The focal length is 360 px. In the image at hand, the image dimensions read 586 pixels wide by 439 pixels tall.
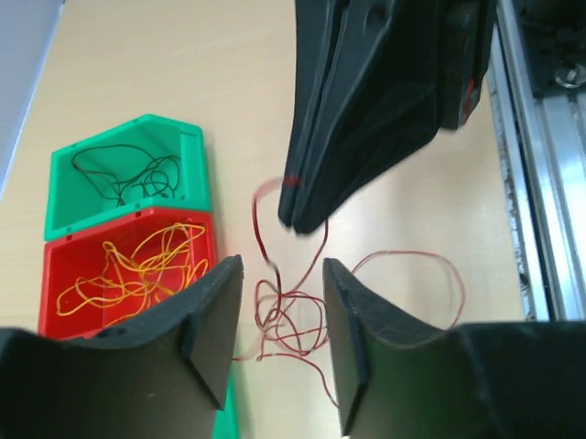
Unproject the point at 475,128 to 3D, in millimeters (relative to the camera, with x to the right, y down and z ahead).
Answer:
(191, -102, 377)

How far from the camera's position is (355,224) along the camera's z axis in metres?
0.381

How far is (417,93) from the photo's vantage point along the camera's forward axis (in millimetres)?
145

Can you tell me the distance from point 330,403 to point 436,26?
315mm

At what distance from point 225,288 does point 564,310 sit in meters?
0.323

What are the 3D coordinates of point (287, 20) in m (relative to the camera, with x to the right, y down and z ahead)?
(-0.012, -0.290, 0.505)

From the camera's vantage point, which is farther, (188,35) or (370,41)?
(188,35)

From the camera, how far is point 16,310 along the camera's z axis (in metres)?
0.476

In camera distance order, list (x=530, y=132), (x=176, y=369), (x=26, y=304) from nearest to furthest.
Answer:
(x=176, y=369) → (x=530, y=132) → (x=26, y=304)

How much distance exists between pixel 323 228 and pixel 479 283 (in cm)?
16.0

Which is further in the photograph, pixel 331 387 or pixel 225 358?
pixel 331 387

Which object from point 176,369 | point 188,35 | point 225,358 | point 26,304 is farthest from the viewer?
point 188,35

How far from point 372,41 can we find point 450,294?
10.91 inches

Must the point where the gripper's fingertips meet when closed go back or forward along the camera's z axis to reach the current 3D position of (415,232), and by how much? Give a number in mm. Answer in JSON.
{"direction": "forward", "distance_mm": 211}

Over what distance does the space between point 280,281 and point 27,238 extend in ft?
1.302

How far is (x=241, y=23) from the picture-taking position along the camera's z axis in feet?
1.736

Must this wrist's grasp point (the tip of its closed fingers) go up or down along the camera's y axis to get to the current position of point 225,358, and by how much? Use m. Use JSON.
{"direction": "down", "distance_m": 0.026}

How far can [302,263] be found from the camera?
1.261ft

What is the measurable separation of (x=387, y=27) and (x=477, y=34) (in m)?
0.045

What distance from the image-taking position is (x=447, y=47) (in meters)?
0.133

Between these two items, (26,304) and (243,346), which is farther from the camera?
(26,304)

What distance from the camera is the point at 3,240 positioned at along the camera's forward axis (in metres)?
0.526

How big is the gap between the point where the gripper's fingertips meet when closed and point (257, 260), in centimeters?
25.4

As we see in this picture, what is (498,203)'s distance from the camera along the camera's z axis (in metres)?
0.347

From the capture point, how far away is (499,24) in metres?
0.409

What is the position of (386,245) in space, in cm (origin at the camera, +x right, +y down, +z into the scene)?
(9.3, 2.1, 36.5)

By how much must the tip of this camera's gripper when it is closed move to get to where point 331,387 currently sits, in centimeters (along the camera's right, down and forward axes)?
(4.0, 13.8, 18.7)
